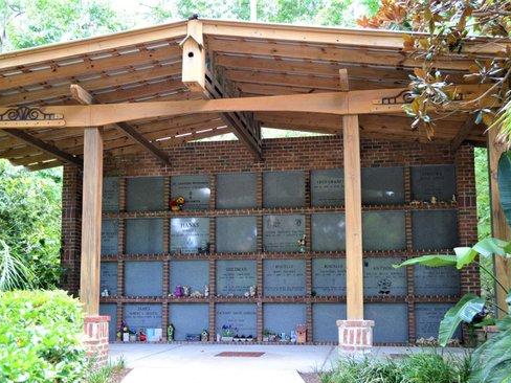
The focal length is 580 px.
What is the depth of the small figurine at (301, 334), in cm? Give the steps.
Edges: (301, 324), (301, 344)
Actual size ≈ 34.3 cm
Apparent size = 344 - 324 = 20 px
Distance from the camera = focal length · actual size / apparent size = 580 · 34.3 / 20 = 994.7 cm
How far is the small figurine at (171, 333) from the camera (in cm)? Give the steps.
Edges: (170, 323), (170, 342)
Actual size ≈ 34.2 cm
Apparent size = 342 - 323 = 19 px
Distance from the camera = focal length · actual size / apparent size = 580 · 34.2 / 19 = 1044.0 cm
